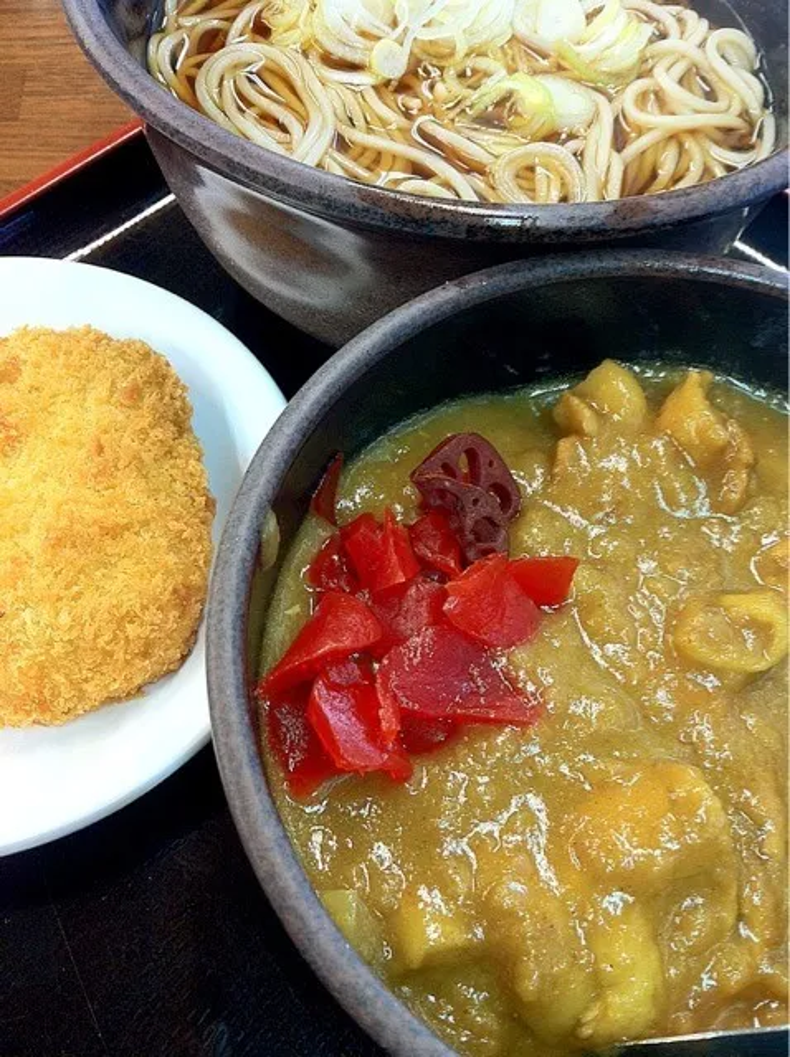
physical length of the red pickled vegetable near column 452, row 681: 2.7 cm
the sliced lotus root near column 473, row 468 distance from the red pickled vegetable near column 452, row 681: 4.5 cm
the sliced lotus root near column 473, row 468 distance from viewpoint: 27.9 cm
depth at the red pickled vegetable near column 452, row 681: 25.3 cm
